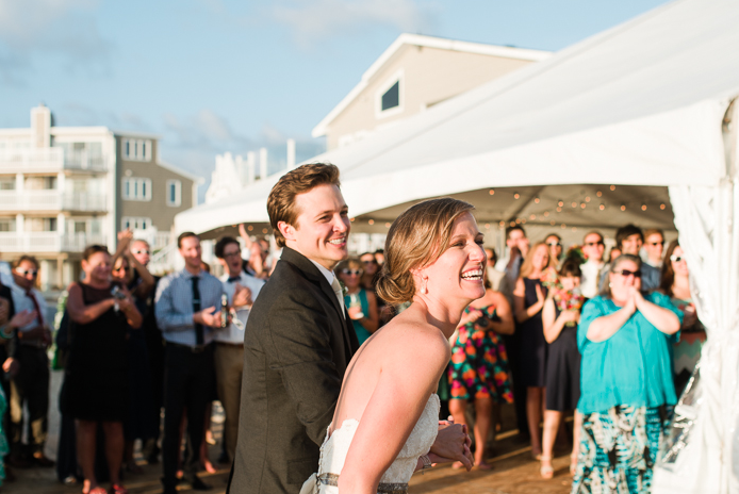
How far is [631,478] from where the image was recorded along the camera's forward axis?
202 inches

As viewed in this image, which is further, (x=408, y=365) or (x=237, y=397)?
(x=237, y=397)

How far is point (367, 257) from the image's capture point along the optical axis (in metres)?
8.10

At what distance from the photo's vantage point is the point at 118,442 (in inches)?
244

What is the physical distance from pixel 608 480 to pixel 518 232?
316cm

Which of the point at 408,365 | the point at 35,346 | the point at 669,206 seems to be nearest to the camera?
the point at 408,365

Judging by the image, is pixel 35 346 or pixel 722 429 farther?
pixel 35 346

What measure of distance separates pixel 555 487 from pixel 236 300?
2.91m

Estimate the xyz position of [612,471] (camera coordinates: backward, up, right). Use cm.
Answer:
(-515, -150, 163)

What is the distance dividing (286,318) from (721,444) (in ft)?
10.5

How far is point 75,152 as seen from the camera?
56639 millimetres

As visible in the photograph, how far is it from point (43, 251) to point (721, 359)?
186 feet

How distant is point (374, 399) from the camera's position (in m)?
1.52

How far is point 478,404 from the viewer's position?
6842 mm

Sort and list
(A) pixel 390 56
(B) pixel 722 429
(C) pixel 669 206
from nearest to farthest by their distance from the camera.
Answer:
(B) pixel 722 429 → (C) pixel 669 206 → (A) pixel 390 56

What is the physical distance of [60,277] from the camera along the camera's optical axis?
187 feet

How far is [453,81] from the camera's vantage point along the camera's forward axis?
2463 cm

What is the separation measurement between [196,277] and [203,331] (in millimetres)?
477

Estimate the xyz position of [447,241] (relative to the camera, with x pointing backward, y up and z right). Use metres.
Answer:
(-1.74, 0.01, 0.18)

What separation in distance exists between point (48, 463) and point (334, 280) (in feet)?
20.5

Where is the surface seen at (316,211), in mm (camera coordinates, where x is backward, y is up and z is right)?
(-2392, 109, -161)

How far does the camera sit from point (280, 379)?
2155mm
